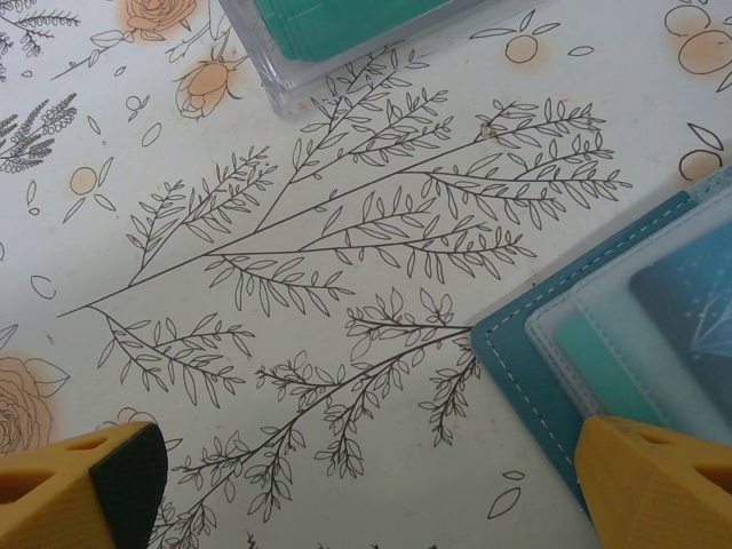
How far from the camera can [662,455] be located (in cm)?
7.2

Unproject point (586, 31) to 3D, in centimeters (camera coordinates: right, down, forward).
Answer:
(5.8, -6.3, 11.5)

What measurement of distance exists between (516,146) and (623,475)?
7.6cm

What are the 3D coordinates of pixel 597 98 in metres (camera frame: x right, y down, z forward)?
(0.059, -0.044, 0.112)

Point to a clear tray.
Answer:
(269, 69)

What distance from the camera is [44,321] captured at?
0.131 meters

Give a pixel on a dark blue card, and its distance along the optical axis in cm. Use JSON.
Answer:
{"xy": [698, 297], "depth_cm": 9.1}

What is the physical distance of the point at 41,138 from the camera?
0.144 meters

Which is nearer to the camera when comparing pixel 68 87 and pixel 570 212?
pixel 570 212

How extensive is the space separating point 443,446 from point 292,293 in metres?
0.053

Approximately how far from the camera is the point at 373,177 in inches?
4.69

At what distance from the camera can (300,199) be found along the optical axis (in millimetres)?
122

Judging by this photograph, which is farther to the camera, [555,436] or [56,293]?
[56,293]

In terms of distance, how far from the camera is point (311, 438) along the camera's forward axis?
10.9 cm

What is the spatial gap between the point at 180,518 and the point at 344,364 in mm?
57

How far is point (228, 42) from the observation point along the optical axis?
137 mm

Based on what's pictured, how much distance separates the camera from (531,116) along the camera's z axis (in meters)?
0.114

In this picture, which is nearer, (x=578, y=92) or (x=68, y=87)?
(x=578, y=92)

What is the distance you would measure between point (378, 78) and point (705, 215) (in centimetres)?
8.6
